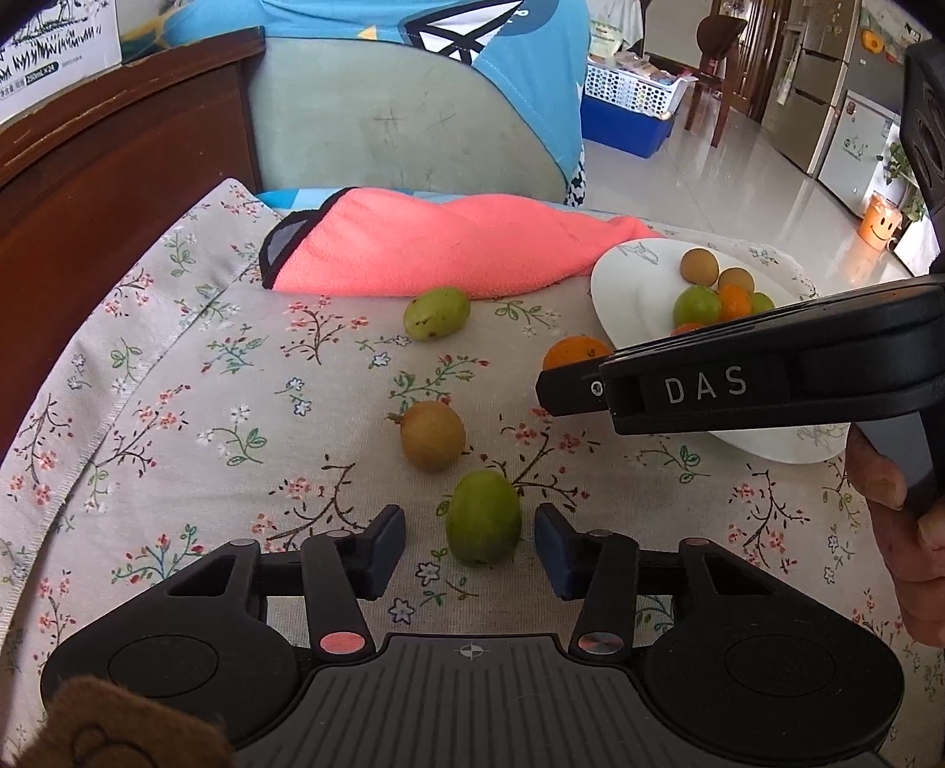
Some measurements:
Q1. distance camera the pink towel
Answer in a sentence.
A1. The distance between the camera and the pink towel comes out to 25.8 cm.

Q2. Range to the white round plate? Use a full sentence.
A2. The distance from the camera to the white round plate is 27.2 cm.

Q3. The round brownish-green fruit at <484, 516> — how wide is it in reality? Use a full sentence.
A3. Side to side, the width of the round brownish-green fruit at <484, 516> is about 2.7 cm.

Q4. Identify the one closer to the camera: the round brownish-green fruit at <484, 516> or the floral cloth. Use a full sentence.
A4. Of the round brownish-green fruit at <484, 516> and the floral cloth, the lower depth value goes to the round brownish-green fruit.

